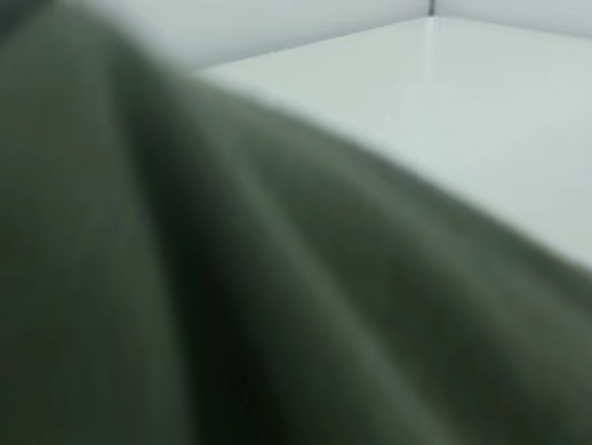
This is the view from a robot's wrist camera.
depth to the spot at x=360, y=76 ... 92.0 centimetres
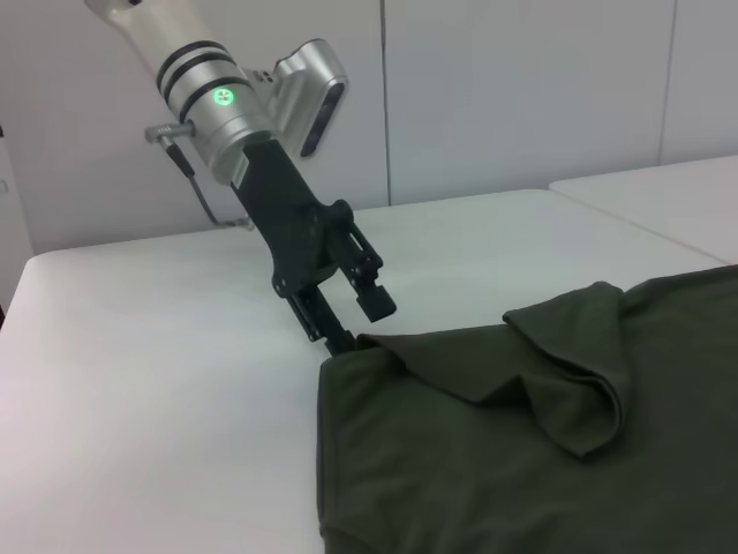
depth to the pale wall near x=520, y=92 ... 85.5 centimetres
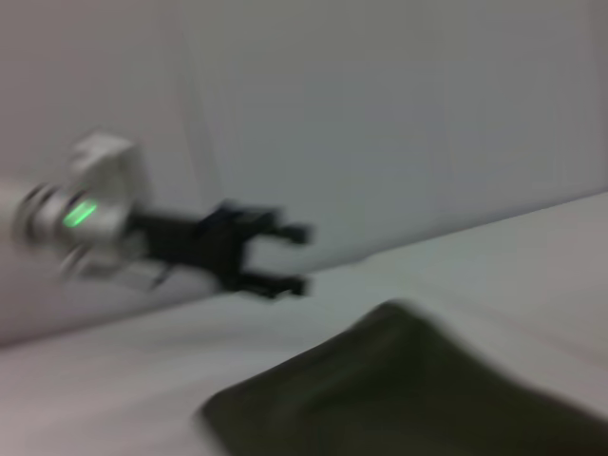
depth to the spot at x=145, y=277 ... 76.0 centimetres
